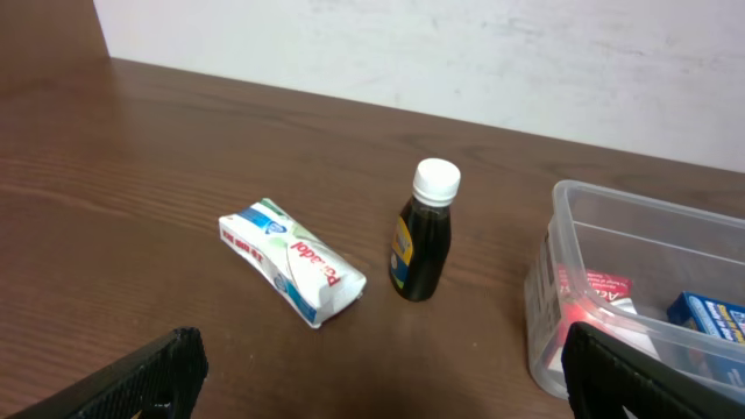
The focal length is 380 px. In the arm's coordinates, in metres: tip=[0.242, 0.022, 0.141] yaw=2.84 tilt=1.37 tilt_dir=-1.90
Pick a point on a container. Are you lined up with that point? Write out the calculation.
Container: at (664, 244)
Where the gripper would land, going straight down: below the picture
Gap right in the picture ~ 0.236 m
Gap up in the picture ~ 0.158 m
Picture right, in the arm's axes = (cos(yaw), sin(yaw)) = (cos(2.84), sin(2.84)) = (-0.955, 0.297)
Picture up, in the arm's axes = (-sin(yaw), cos(yaw)) = (-0.297, -0.955)
Move = gap right * picture right + gap up * picture up = 0.236 * (-0.955, 0.297) + 0.158 * (-0.297, -0.955) = (-0.272, -0.081) m
New position = tip + move = (0.242, 0.022) + (-0.272, -0.081) = (-0.030, -0.059) m
Length of the move = sqrt((-0.272)**2 + (-0.081)**2) = 0.284 m
Lined up (within 0.02 m)? 0.284 >= 0.02, so no
